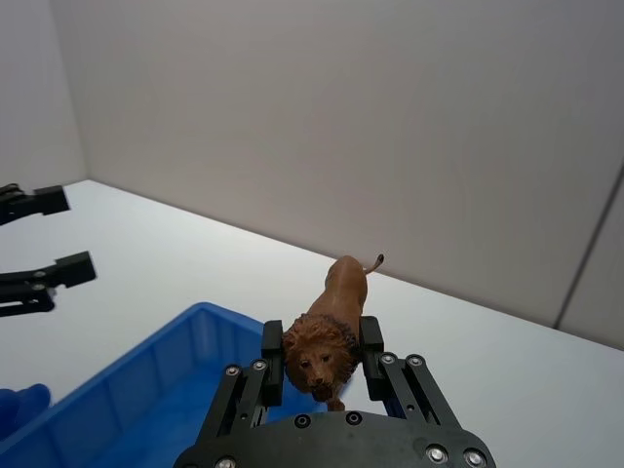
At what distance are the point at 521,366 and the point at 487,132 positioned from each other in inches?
10.95

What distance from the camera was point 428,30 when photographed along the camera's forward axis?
447mm

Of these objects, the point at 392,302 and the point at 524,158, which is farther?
the point at 392,302

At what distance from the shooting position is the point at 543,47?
40.1 centimetres

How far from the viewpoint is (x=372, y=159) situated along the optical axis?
54.2 centimetres

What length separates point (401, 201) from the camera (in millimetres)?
546

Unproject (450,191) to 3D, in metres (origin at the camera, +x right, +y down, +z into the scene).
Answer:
(0.186, -0.057, 0.507)

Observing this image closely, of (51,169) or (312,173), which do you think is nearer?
(312,173)

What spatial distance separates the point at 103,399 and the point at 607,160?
0.544 m

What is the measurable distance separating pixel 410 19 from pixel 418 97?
0.088 metres

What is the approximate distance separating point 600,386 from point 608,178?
23.0 centimetres

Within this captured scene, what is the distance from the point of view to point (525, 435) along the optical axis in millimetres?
363

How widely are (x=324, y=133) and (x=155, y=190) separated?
1.355 ft

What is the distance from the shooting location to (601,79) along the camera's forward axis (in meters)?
0.389

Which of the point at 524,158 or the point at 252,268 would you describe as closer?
the point at 524,158

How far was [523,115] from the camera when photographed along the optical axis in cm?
43.4

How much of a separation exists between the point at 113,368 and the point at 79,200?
22.87 inches

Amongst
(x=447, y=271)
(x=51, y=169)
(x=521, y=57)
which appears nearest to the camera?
(x=521, y=57)

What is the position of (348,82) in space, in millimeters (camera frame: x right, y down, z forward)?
(51, -205, 516)

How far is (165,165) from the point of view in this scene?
2.450ft

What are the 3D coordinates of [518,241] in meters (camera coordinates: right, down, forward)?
(0.267, 0.009, 0.491)

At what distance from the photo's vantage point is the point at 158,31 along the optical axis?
0.628 meters

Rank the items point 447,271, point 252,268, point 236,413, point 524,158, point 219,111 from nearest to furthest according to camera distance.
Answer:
point 236,413, point 524,158, point 447,271, point 252,268, point 219,111
